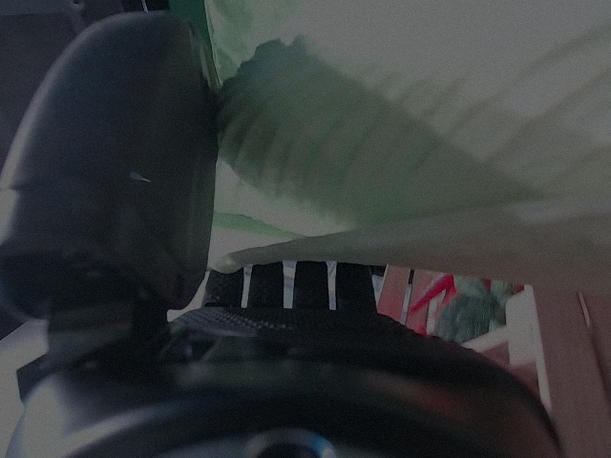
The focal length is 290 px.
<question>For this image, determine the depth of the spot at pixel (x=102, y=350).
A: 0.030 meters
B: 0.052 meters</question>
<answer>B</answer>
